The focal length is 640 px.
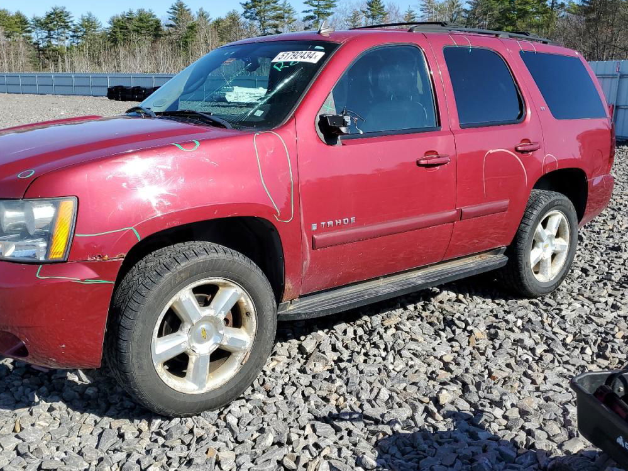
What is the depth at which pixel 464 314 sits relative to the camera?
15.1 feet

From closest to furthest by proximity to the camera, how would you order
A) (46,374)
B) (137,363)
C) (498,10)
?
(137,363)
(46,374)
(498,10)

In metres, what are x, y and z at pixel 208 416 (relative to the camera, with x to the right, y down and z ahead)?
(-0.53, 0.91, 3.21)

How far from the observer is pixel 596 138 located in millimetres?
5145

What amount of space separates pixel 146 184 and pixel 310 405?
144cm

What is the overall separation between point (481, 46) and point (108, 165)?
2.87 m

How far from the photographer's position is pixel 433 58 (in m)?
4.10

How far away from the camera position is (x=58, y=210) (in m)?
2.65

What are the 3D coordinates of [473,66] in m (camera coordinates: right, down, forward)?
(1.08, -1.14, 4.38)

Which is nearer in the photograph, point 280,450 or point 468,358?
point 280,450

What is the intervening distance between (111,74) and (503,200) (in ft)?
107

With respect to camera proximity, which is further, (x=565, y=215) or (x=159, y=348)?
(x=565, y=215)

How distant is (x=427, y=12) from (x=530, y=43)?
52.1m

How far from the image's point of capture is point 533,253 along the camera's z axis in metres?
4.89

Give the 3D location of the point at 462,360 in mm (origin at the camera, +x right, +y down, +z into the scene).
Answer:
(904, 759, 3927)

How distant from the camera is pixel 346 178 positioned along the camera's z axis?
3.49 meters

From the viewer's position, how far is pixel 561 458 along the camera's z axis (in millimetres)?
2615

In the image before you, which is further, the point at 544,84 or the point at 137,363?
the point at 544,84

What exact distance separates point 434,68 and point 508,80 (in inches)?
31.6

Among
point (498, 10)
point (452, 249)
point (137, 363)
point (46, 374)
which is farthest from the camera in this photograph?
point (498, 10)

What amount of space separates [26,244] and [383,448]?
1848 millimetres

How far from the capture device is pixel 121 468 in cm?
279

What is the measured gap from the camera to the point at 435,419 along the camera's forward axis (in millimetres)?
3266
